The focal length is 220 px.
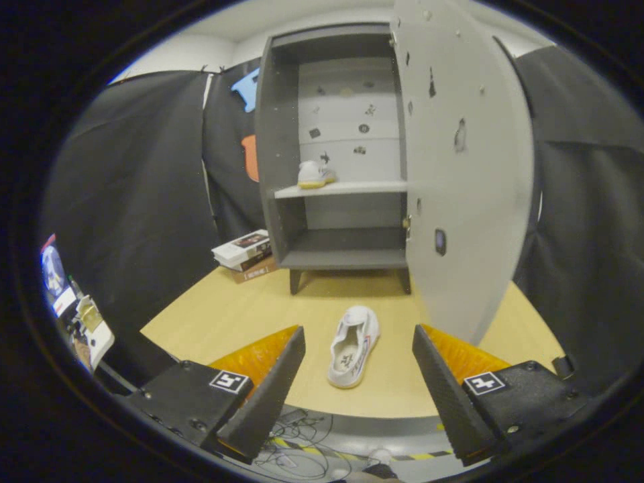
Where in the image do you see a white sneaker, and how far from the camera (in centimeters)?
(355,347), 37.9 centimeters

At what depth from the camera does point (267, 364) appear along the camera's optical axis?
9.6 cm

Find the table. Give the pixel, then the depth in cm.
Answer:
[217,315], 56.2 cm

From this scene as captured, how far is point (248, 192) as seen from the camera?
3.532 feet

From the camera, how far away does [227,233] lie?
1.20m

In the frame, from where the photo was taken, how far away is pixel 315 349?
41.6 cm

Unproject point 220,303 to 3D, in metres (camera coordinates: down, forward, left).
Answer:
(0.227, 0.627, 0.343)

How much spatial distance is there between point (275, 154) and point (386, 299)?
567 millimetres

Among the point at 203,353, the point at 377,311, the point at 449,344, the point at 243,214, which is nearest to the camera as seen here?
the point at 449,344

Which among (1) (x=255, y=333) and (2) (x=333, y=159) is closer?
(1) (x=255, y=333)

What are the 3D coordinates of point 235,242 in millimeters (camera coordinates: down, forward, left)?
(4, 837, 356)

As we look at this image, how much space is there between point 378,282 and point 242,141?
3.460 feet

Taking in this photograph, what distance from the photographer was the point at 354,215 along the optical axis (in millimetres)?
789

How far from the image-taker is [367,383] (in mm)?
305

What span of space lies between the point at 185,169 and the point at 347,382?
128.0 cm

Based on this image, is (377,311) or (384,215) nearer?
(377,311)

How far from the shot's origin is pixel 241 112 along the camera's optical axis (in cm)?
95.6

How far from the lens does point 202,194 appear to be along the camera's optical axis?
1076 mm

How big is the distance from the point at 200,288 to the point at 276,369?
2.571 ft

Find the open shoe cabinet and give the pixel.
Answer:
(337, 175)
